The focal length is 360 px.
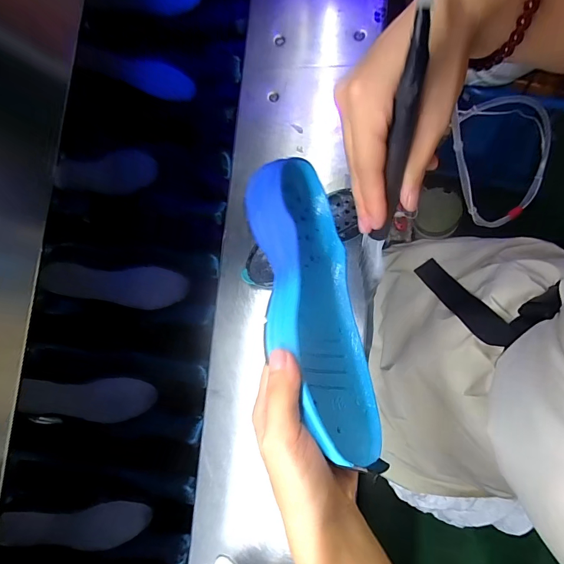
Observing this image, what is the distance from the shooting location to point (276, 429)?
0.19 m

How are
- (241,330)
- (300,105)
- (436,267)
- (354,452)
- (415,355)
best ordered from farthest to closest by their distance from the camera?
(300,105)
(241,330)
(436,267)
(415,355)
(354,452)

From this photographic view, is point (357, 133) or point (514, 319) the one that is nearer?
point (357, 133)

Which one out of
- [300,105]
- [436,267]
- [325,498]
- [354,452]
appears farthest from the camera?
[300,105]

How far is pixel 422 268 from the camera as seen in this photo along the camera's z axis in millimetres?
498

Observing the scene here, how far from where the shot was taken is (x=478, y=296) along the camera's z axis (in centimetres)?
40.0

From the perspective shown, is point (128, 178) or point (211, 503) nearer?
point (211, 503)

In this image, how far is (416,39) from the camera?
0.17 metres

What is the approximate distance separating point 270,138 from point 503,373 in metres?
0.48

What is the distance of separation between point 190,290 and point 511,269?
493mm

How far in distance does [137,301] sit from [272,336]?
0.45 m

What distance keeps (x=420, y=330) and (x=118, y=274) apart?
48.4 centimetres

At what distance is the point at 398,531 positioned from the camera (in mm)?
990

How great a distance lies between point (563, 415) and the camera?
0.20 meters

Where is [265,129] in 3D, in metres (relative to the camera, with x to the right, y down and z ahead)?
(-0.023, -0.245, 0.610)

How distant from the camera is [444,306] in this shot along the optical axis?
1.356ft

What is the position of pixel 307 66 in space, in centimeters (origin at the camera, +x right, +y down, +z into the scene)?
(4.6, -35.9, 62.8)

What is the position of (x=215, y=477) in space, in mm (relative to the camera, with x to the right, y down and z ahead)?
(-96, 288, 513)

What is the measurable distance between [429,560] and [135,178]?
4.004 ft

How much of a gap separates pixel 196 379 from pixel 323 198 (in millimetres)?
418

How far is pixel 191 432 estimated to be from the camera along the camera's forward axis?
22.99 inches

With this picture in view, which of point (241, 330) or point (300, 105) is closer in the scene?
point (241, 330)

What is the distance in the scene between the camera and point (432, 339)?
15.24 inches
